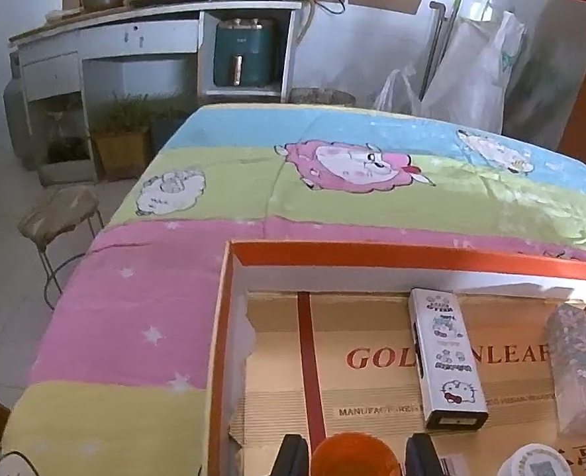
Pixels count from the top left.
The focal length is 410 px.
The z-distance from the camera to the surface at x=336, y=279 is 20.2 centimetres.
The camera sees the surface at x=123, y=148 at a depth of 162.0 centimetres.
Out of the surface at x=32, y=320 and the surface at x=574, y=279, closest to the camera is the surface at x=574, y=279.
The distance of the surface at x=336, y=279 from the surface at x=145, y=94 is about 184.1 centimetres.
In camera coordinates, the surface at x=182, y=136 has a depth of 39.6 centimetres.
